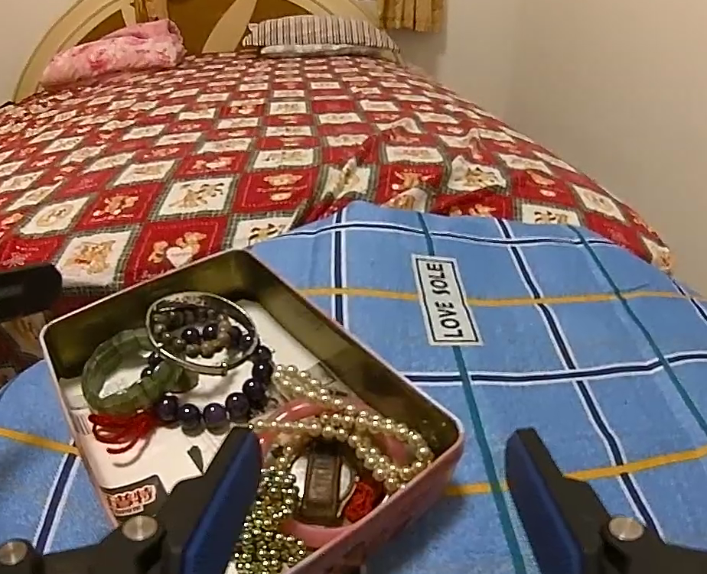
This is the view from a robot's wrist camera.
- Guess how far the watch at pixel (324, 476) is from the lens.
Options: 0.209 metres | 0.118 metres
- 0.209 metres
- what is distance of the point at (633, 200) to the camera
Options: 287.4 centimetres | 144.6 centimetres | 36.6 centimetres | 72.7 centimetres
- 144.6 centimetres
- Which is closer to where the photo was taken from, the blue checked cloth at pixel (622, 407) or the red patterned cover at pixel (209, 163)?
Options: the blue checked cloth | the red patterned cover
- the blue checked cloth
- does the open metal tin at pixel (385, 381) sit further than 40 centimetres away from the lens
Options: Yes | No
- No
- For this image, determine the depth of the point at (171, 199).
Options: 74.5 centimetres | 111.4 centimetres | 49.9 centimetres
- 49.9 centimetres
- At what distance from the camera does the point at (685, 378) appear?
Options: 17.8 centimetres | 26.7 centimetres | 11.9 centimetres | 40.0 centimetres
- 26.7 centimetres
